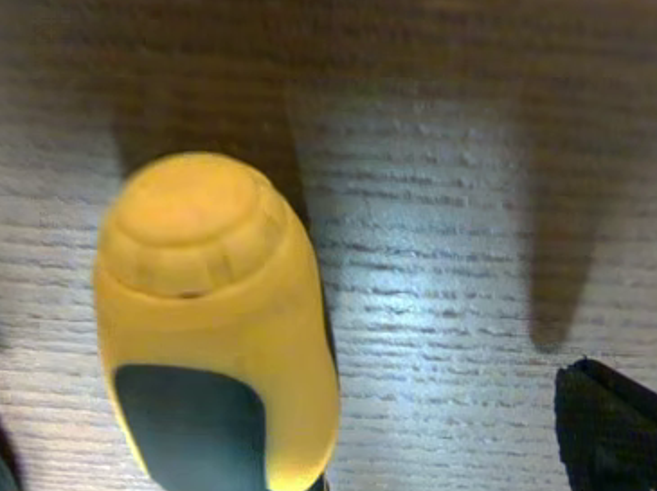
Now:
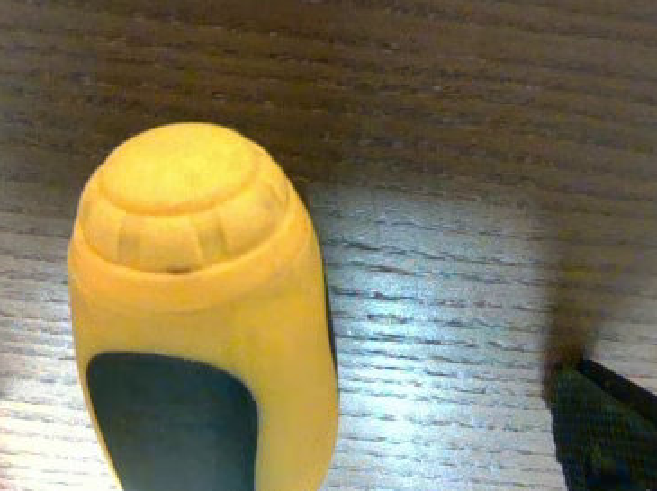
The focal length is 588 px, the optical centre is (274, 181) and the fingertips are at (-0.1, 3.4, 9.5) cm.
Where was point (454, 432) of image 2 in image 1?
[450, 409]
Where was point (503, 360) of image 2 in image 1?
[493, 345]
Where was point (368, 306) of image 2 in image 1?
[366, 300]
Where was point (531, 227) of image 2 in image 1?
[517, 226]
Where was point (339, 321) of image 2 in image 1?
[340, 314]
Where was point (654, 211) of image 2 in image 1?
[631, 208]
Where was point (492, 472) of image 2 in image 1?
[487, 443]
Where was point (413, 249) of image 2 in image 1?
[406, 248]
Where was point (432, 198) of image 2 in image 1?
[422, 203]
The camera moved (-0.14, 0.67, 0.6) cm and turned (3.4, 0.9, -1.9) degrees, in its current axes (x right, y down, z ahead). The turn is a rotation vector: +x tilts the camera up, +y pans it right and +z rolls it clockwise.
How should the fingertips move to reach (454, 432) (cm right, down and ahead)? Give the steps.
In image 1: (450, 409)
Lens distortion: small
Corrected for the turn = (450, 409) rotated by (-3.4, -0.9, 1.9) degrees = (436, 455)
Disparity in y = 455 − 432 = 23 px
Pixels from centre = 455 − 181 = 274 px
Depth = (focal length × move down − pixels from centre × move ahead) / disparity = (588 × 0.67 − 274 × 0.6) / 23 = (393.96 − 164.4) / 23 = 229.56 / 23 = 10.0 cm
Right of the camera = (x − centre x) × depth / focal length = (454 − 274) × 10.0 / 588 = 3.1 cm
Down from the camera = (y − centre y) × depth / focal length = (432 − 181) × 10.0 / 588 = 4.3 cm
Offset = (right, down, depth) − fingertips = (3.1, 4.3, 10.0) − (-0.1, 3.4, 9.5) = (3.2, 0.9, 0.5) cm
Between the fingers? maybe
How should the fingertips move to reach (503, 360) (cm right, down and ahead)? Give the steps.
In image 1: (493, 345)
Lens distortion: small
Corrected for the turn = (493, 345) rotated by (-3.4, -0.9, 1.9) degrees = (480, 389)
Disparity in y = 389 − 360 = 29 px
Pixels from centre = 389 − 181 = 208 px
Depth = (focal length × move down − pixels from centre × move ahead) / disparity = (588 × 0.67 − 208 × 0.6) / 29 = (393.96 − 124.8) / 29 = 269.16 / 29 = 9.3 cm
Right of the camera = (x − centre x) × depth / focal length = (503 − 274) × 9.3 / 588 = 3.6 cm
Down from the camera = (y − centre y) × depth / focal length = (360 − 181) × 9.3 / 588 = 2.8 cm
Offset = (right, down, depth) − fingertips = (3.6, 2.8, 9.3) − (-0.1, 3.4, 9.5) = (3.7, -0.6, -0.2) cm
Between the fingers? maybe
